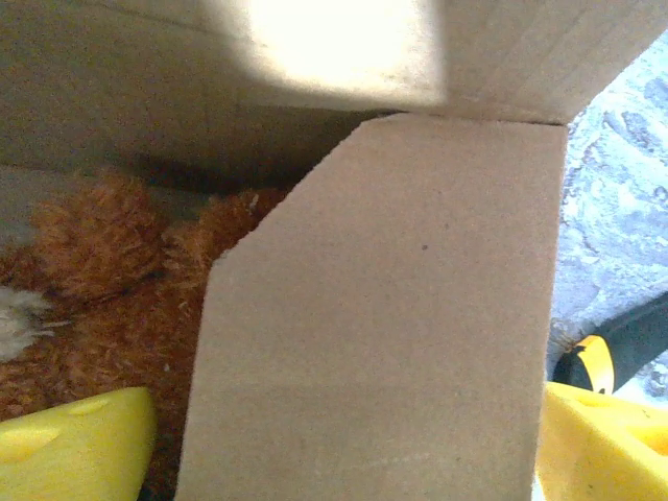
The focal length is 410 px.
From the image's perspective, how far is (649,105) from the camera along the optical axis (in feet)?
1.005

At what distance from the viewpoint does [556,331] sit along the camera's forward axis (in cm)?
27.9

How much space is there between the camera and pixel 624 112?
0.983ft

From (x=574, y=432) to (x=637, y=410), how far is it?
0.50 inches

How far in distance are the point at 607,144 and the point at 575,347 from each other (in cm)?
14.9

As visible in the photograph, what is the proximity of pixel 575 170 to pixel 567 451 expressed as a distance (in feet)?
0.868

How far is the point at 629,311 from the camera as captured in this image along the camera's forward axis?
11.49 inches

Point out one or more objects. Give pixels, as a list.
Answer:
- soft plush toy [95, 271]

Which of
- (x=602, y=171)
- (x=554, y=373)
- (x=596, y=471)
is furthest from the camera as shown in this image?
(x=602, y=171)

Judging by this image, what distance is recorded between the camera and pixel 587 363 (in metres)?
0.262

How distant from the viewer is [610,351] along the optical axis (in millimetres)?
267

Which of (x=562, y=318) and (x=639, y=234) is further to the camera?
(x=639, y=234)

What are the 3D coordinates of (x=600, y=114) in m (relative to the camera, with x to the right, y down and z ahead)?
(0.193, -0.099, 0.293)

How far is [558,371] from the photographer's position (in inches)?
10.58

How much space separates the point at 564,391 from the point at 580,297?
0.783ft

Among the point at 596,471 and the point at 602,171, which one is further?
the point at 602,171

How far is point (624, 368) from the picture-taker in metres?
0.269

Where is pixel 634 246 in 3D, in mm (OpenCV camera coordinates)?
(222, -3, 299)
